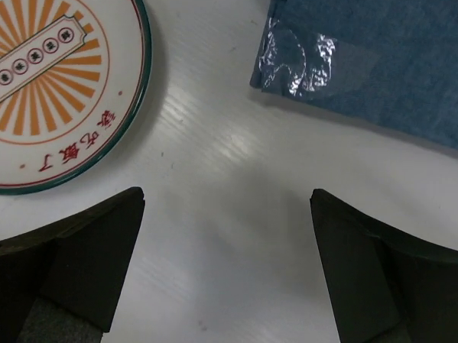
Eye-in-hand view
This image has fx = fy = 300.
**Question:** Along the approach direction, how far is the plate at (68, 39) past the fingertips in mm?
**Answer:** 135

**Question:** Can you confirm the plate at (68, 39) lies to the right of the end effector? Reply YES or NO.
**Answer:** NO

